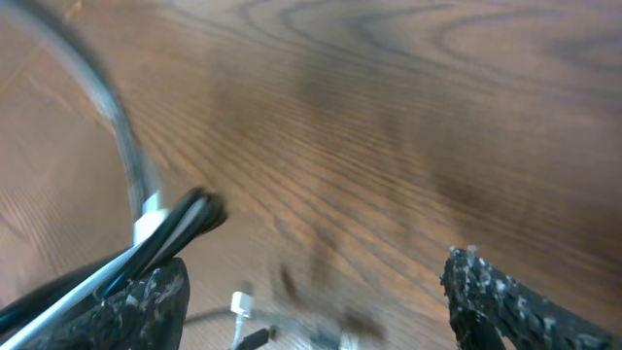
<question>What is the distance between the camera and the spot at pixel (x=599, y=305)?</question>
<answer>From where the picture was taken, the spot at pixel (x=599, y=305) is about 18.8 centimetres away.</answer>
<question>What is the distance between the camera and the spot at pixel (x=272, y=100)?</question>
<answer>From where the picture was taken, the spot at pixel (x=272, y=100) is about 36.1 centimetres away.</answer>
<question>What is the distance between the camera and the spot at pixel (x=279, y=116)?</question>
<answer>From where the picture was taken, the spot at pixel (x=279, y=116) is about 34.7 centimetres away.</answer>
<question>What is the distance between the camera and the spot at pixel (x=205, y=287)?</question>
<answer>From where the picture was taken, the spot at pixel (x=205, y=287) is about 29.4 centimetres away.</answer>
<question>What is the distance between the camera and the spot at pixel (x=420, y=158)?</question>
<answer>From where the picture was taken, the spot at pixel (x=420, y=158) is about 26.7 centimetres away.</answer>
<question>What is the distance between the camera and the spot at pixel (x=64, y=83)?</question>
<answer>From where the picture was taken, the spot at pixel (x=64, y=83) is about 58.5 centimetres away.</answer>
